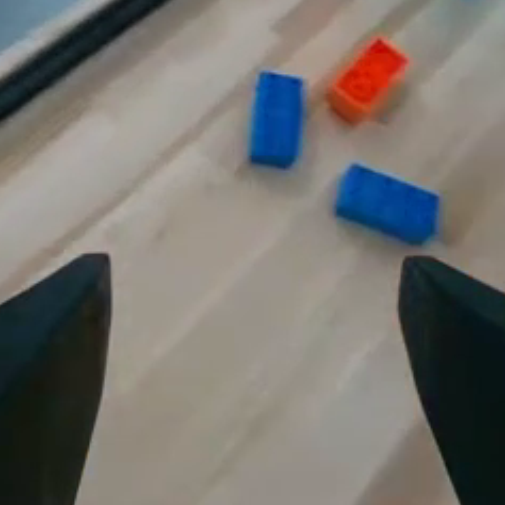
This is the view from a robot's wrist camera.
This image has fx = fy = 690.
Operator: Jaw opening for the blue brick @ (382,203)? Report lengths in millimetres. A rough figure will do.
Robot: 35 mm
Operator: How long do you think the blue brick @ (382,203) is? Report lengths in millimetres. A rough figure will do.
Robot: 65 mm
